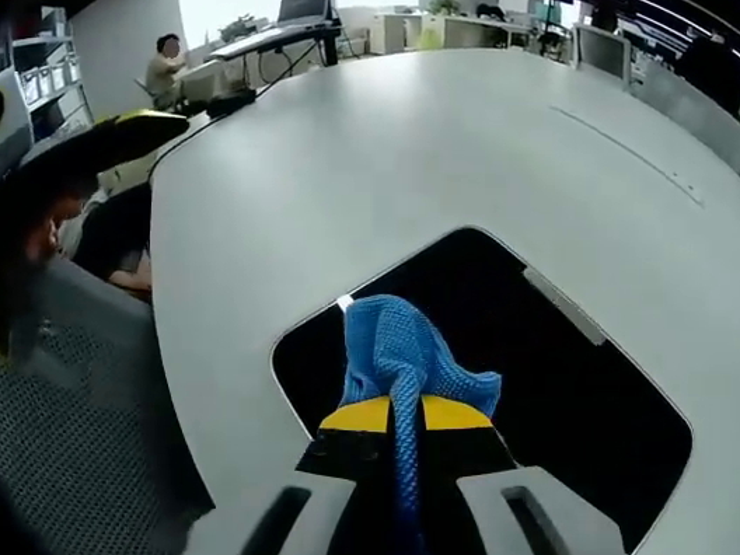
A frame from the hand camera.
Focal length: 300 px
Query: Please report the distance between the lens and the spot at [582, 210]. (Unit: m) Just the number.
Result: 0.202
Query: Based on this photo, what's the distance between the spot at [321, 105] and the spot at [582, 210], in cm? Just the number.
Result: 36.7
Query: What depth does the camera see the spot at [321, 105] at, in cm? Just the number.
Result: 37.9
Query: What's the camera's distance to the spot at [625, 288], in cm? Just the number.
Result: 15.2
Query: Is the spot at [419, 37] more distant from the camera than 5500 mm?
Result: no
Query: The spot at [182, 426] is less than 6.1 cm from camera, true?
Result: no
